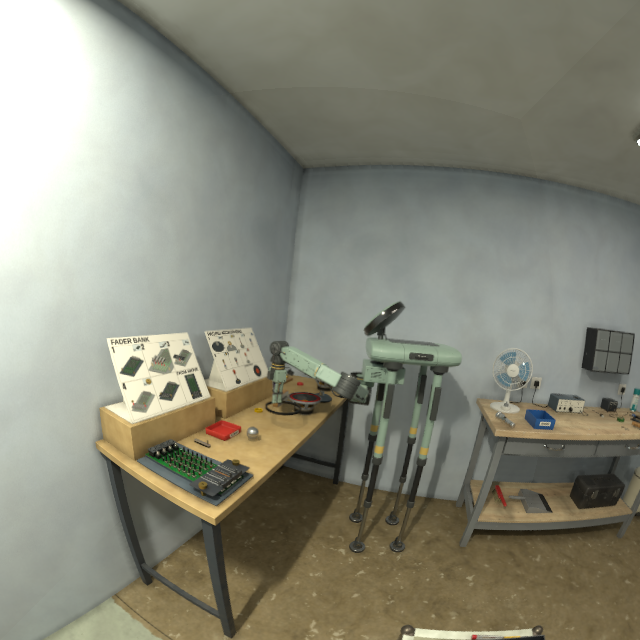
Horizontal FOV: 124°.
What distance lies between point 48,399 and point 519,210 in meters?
2.759

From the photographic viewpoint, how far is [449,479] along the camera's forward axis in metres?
1.905

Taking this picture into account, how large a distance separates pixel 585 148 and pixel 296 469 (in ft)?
10.534

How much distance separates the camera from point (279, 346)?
1308 mm

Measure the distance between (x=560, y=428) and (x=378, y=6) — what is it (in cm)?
216.6

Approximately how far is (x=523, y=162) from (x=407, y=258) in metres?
1.133

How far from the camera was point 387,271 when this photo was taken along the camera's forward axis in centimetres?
205.8

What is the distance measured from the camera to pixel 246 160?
1.535 m

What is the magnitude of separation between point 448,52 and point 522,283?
1543 mm

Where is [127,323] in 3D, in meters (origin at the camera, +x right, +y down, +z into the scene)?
(-0.737, 0.013, 0.972)

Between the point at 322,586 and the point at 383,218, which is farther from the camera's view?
the point at 383,218

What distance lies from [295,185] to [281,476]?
7.705ft

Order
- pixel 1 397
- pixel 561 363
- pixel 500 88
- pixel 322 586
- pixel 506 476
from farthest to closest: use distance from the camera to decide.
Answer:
pixel 506 476
pixel 561 363
pixel 322 586
pixel 500 88
pixel 1 397

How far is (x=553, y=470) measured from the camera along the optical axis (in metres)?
1.607

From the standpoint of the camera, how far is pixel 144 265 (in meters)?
1.020

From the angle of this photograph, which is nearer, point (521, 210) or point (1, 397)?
point (1, 397)

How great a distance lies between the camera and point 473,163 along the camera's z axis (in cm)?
172.7

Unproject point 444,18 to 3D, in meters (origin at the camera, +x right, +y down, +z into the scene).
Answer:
(0.465, -1.125, 0.621)

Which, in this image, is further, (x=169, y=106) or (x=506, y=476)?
(x=506, y=476)

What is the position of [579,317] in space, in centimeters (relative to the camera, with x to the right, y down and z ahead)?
(187.7, -1.8, 157.0)

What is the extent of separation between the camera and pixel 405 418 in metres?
2.027

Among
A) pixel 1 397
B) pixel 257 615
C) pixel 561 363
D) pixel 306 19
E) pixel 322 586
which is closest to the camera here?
pixel 1 397

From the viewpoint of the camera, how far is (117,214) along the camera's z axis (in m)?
0.854
